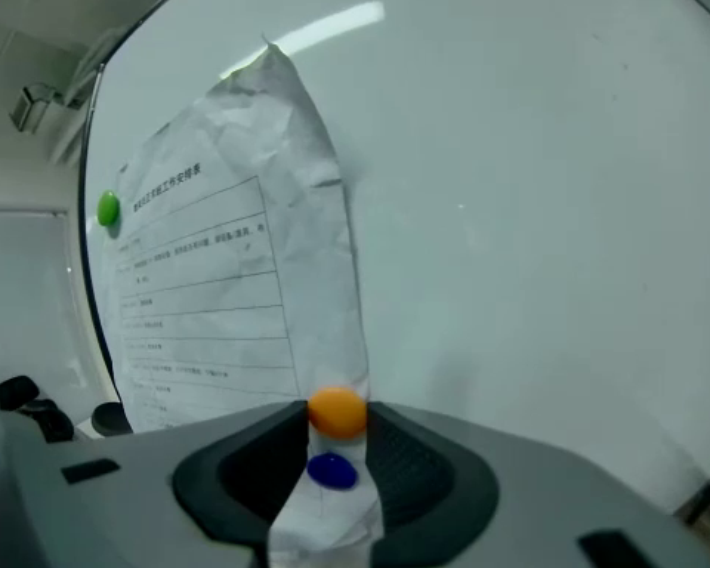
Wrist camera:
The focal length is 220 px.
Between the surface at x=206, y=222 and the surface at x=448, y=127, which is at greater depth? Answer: the surface at x=206, y=222
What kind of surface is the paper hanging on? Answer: It is hanging on a glossy whiteboard.
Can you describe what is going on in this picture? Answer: A gripper with dark fingers is reaching toward a round orange magnet on a whiteboard. A wrinkled sheet of paper printed with a table hangs on the board, with a green magnet near its upper left and a blue one near the gripper. Part of a room is visible off to the left.
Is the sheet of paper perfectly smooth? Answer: No, the paper is visibly wrinkled.
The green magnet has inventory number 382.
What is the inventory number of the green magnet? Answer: Number 382.
